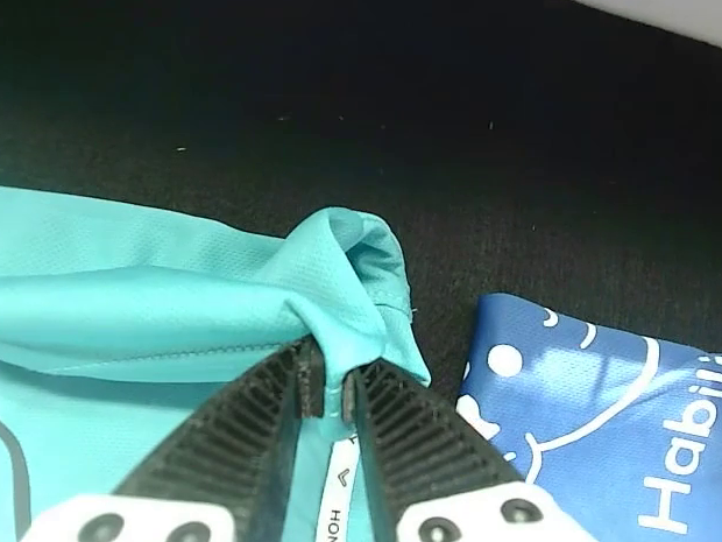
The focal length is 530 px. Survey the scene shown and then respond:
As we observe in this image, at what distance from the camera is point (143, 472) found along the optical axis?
0.086 metres

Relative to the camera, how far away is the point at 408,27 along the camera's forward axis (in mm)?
230

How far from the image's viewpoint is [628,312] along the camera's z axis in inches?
8.63

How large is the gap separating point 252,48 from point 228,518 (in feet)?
0.626

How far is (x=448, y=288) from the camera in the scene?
20.8cm

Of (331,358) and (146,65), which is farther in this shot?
(146,65)

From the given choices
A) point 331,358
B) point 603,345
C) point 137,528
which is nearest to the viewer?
point 137,528

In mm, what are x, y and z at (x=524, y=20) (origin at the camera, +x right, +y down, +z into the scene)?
(74, -113, 239)

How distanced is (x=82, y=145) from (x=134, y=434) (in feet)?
0.355

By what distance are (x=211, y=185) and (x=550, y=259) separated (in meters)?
0.138

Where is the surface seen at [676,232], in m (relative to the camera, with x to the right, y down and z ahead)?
(0.136, -0.017, 0.232)

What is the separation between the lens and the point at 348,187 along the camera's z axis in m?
0.209

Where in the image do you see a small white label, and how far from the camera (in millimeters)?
[340,492], 172 millimeters

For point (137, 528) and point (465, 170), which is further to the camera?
point (465, 170)

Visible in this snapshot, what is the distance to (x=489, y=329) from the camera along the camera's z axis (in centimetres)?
19.7

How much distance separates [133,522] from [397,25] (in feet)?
0.708

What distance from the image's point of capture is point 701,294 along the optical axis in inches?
8.95

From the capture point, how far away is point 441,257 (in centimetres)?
21.0

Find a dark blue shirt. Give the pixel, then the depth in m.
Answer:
(590, 409), 0.192 m
